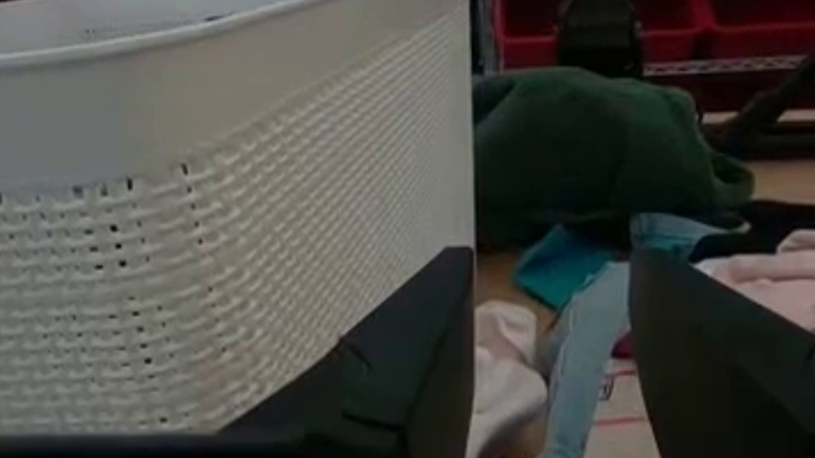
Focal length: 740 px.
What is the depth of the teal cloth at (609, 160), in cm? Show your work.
True span ~ 10.4 cm
Edge pixels: (599, 76), (616, 219)
Span in the image = sqrt((616 - 599)**2 + (219 - 76)**2) = 144 px
Depth = focal length * true span / span in the image = 740 * 10.4 / 144 = 53.4 cm
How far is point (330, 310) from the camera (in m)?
0.211
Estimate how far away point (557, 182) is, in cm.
54.2
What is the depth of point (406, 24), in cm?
29.2
